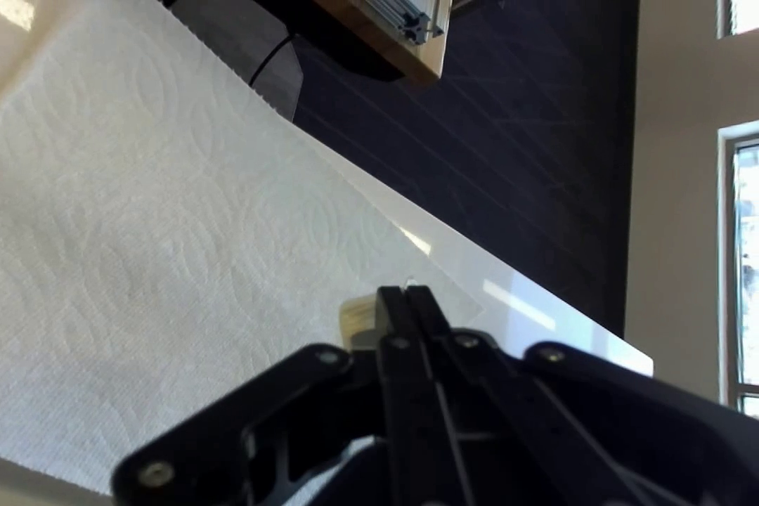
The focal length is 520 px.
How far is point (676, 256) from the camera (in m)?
2.74
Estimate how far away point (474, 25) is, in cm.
211.8
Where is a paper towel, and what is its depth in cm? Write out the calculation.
Position in the image: (135, 244)
Opposite edges: (9, 459), (301, 132)
Apparent size = √((301 − 9)² + (459 − 132)²) = 438 px
Actual size ≈ 18.3 cm
Depth = focal length × actual size / apparent size = 520 × 18.3 / 438 = 21.7 cm
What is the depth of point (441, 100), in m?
1.94
